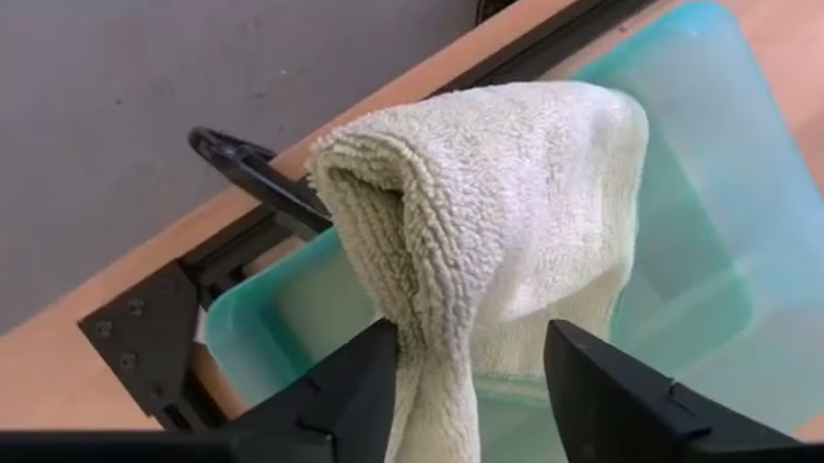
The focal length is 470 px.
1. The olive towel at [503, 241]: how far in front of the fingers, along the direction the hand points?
About 1.3 cm.
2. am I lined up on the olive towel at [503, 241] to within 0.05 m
yes
